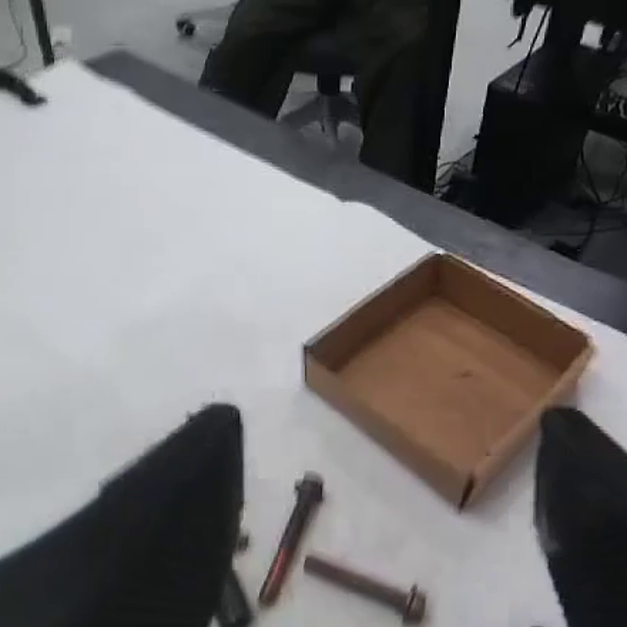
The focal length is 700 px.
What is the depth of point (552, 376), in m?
0.539
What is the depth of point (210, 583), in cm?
10.1
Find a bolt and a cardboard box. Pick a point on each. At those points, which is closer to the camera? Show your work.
Bolt: at (409, 603), depth ~ 39.7 cm
Cardboard box: at (446, 364), depth ~ 54.0 cm
Compare the depths: 39.7 < 54.0
Closer: bolt
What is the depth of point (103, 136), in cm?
73.2
